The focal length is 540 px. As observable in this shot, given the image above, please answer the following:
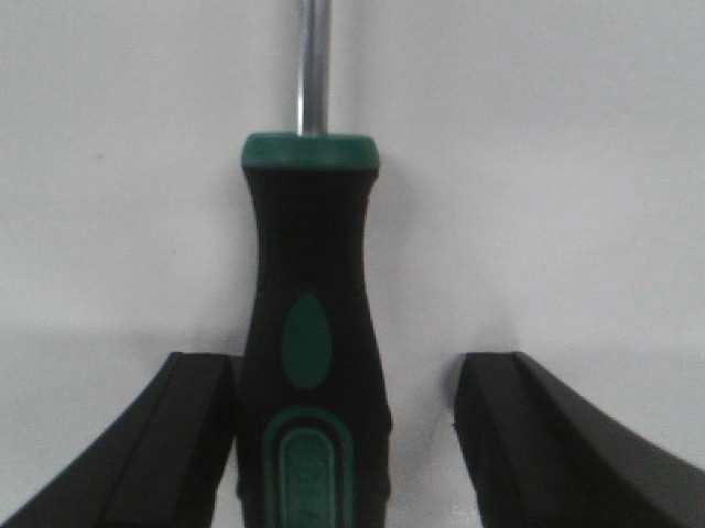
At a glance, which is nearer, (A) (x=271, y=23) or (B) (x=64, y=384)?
(A) (x=271, y=23)

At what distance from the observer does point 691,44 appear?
0.106 metres

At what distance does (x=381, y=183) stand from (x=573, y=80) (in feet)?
0.140

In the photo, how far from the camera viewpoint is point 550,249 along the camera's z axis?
118mm

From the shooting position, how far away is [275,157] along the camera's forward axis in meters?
0.095

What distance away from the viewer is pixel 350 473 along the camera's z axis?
0.328 ft

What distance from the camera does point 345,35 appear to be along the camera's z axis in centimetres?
10.8

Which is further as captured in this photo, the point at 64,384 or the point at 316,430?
the point at 64,384

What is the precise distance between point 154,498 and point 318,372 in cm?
3.3

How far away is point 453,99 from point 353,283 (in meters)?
0.043

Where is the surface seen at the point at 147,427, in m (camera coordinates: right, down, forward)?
(-0.033, 0.029, 0.088)

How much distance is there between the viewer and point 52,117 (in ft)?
0.376

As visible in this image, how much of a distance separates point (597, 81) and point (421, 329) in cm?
6.3

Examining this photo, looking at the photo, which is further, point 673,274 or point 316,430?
point 673,274

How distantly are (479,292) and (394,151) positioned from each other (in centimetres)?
3.7

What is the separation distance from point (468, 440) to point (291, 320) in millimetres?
42

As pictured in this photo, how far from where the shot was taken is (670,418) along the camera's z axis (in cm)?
12.8

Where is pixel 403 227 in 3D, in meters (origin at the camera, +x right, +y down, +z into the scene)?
(0.011, -0.004, 0.118)

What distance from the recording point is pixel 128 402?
13.0 cm

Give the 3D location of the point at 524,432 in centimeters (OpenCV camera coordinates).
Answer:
(2.8, 3.1, 9.1)

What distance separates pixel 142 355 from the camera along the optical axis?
127 millimetres
